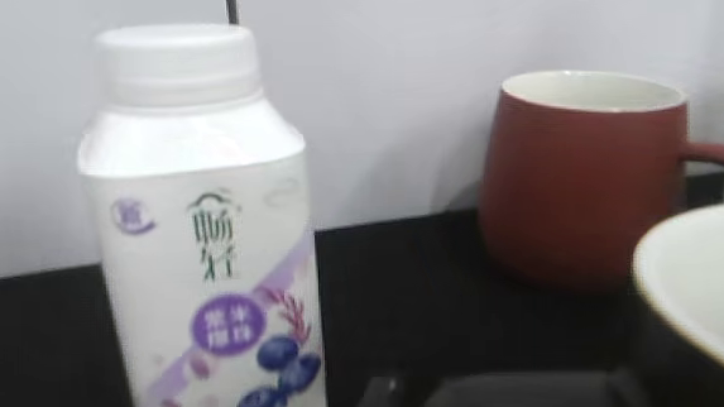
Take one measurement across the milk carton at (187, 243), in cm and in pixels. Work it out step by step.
Real size ≈ 5.3 cm
Edges: (101, 264), (310, 214)
Apparent size = √((310 − 101)² + (264 − 214)²) = 215 px
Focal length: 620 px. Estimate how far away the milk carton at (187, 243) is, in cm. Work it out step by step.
Distance = focal length × real size / apparent size = 620 × 5.3 / 215 = 15.3 cm
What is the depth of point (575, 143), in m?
0.247
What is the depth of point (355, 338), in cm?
24.0
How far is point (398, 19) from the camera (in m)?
0.305
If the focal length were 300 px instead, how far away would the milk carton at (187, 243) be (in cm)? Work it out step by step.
Distance = focal length × real size / apparent size = 300 × 5.3 / 215 = 7.4 cm
